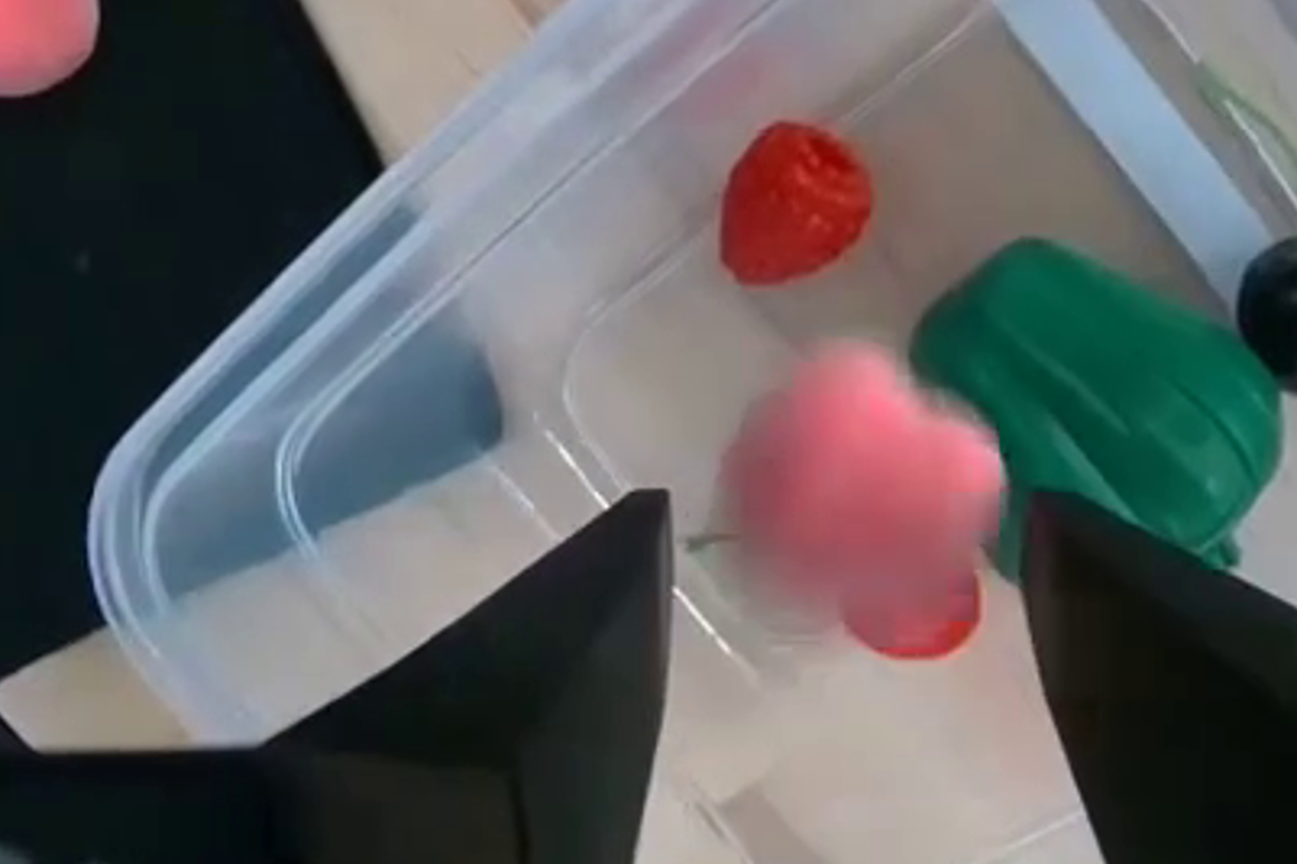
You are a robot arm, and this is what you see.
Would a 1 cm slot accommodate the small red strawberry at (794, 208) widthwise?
No.
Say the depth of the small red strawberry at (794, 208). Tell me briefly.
Roughly 16.4 cm from the viewpoint.
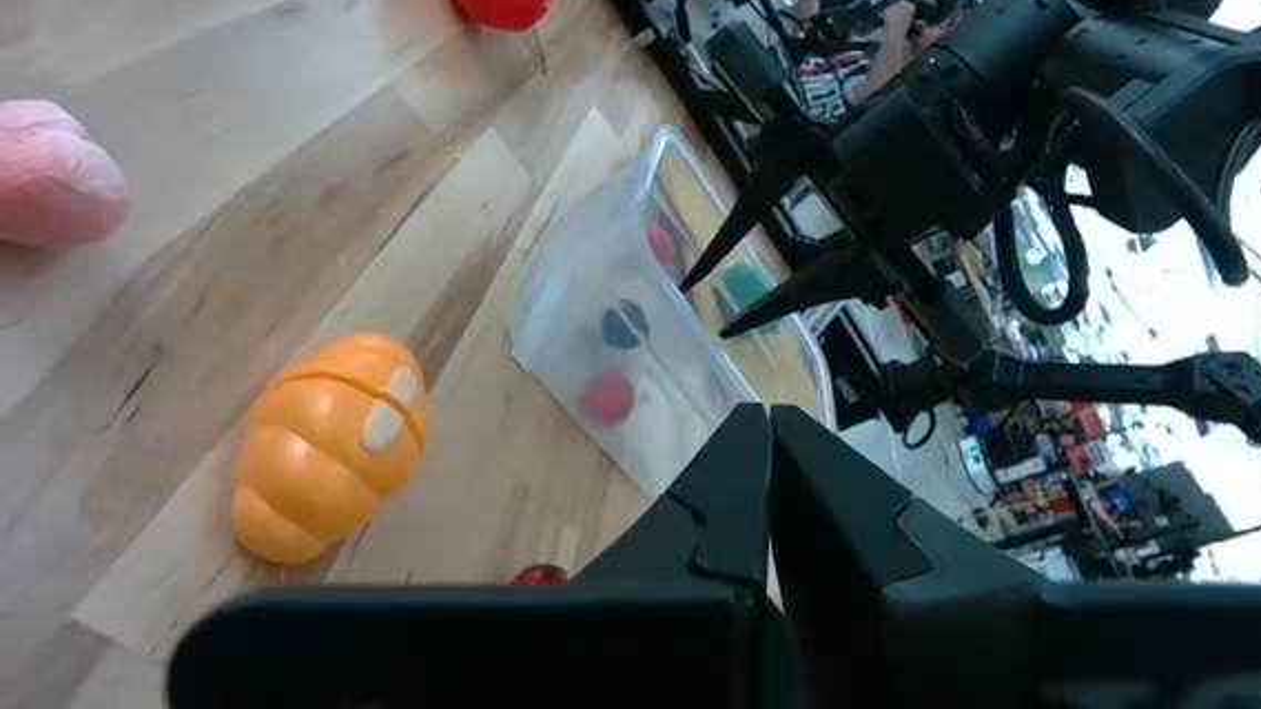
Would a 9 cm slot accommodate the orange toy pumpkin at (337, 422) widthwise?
Yes.
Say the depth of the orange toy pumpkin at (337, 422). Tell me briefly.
Roughly 18.6 cm from the viewpoint.
